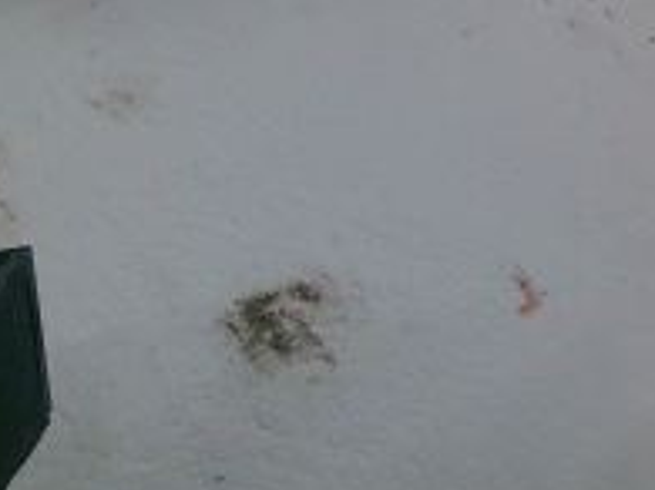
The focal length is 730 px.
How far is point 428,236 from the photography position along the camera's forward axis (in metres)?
0.170

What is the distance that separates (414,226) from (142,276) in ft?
0.206

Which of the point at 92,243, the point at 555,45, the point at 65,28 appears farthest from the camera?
the point at 555,45

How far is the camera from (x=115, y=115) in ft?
0.587

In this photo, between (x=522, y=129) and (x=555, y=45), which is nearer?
(x=522, y=129)

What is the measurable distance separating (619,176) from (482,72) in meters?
0.049

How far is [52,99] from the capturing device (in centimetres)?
17.9

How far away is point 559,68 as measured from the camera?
0.710 ft

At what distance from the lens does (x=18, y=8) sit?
0.649 ft

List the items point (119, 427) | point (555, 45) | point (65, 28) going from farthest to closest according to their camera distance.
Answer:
point (555, 45) → point (65, 28) → point (119, 427)

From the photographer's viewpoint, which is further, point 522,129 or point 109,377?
point 522,129

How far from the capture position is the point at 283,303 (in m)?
0.153

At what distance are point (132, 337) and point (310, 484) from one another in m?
0.045

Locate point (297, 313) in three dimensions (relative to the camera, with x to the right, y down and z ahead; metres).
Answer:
(-0.006, 0.014, 0.152)

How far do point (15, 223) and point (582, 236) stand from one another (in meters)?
0.130

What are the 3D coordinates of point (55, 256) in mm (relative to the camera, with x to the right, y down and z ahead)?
(-57, 2, 152)

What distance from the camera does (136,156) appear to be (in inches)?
6.77

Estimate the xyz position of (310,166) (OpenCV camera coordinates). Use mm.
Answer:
(-4, -19, 178)

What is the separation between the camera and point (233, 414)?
0.137 metres

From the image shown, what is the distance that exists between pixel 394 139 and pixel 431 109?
0.056ft

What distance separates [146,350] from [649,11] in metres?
0.201

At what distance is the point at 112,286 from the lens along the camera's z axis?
0.150 meters
